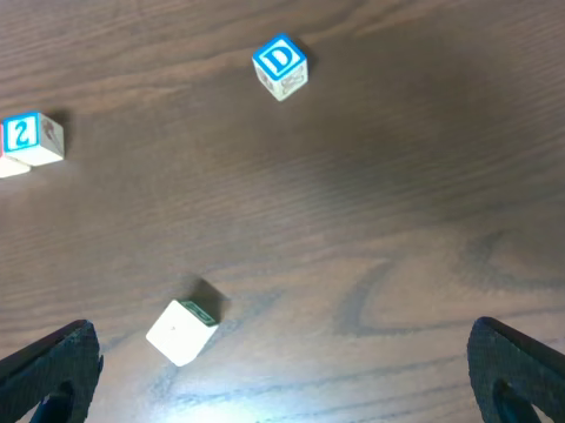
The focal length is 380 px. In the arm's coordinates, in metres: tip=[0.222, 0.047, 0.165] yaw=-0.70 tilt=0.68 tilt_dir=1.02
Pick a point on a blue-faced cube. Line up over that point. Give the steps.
Blue-faced cube: pixel (34, 134)
Where the gripper would land: (310, 321)
Error right in the picture ≈ -0.204 m
Error up in the picture ≈ 0.135 m
Picture right, in the arm's axes = (cos(yaw), sin(yaw)) = (cos(-0.70), sin(-0.70)) = (0.765, -0.644)
Picture up, in the arm's axes = (-sin(yaw), cos(yaw)) = (0.644, 0.765)
Move = error right × picture right + error up × picture up = -0.204 × (0.765, -0.644) + 0.135 × (0.644, 0.765) = (-0.069, 0.235) m
New position = tip + move = (0.222, 0.047) + (-0.069, 0.235) = (0.153, 0.282) m
Distance to move = √((-0.069)² + 0.235²) = 0.245 m
Lined up before moving (within 0.02 m)? 0.245 ≥ 0.02, so no
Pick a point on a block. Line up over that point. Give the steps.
Block: pixel (279, 60)
Where the gripper would land: (310, 321)
Error right in the picture ≈ -0.018 m
Error up in the picture ≈ 0.182 m
Picture right, in the arm's axes = (cos(yaw), sin(yaw)) = (cos(-0.70), sin(-0.70)) = (0.765, -0.644)
Picture up, in the arm's axes = (-sin(yaw), cos(yaw)) = (0.644, 0.765)
Move = error right × picture right + error up × picture up = -0.018 × (0.765, -0.644) + 0.182 × (0.644, 0.765) = (0.103, 0.151) m
New position = tip + move = (0.222, 0.047) + (0.103, 0.151) = (0.325, 0.198) m
Distance to move = √(0.103² + 0.151²) = 0.183 m
Lined up before moving (within 0.02 m)? 0.183 ≥ 0.02, so no
